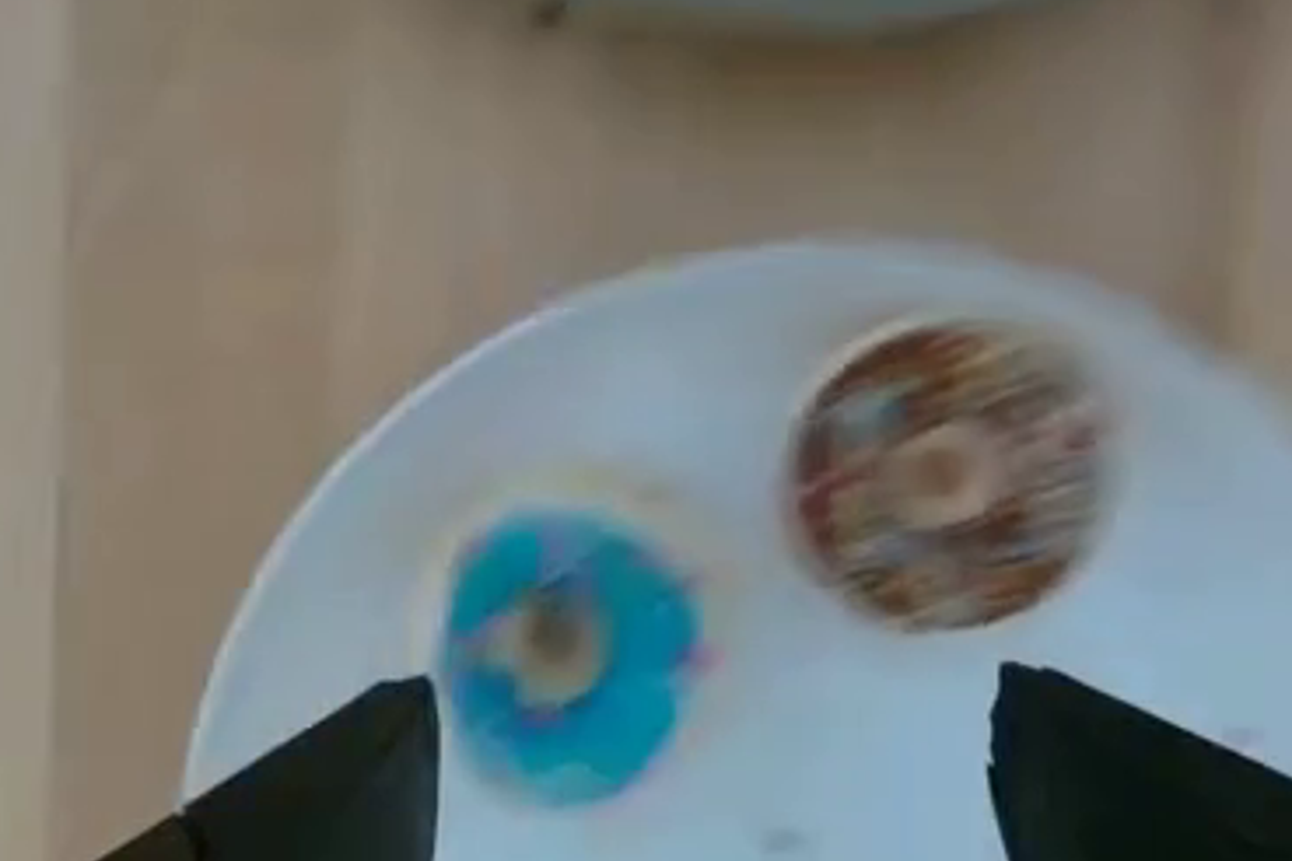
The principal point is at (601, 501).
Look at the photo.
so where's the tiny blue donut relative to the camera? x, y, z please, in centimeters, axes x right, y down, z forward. (-0.4, 2.4, 17.7)
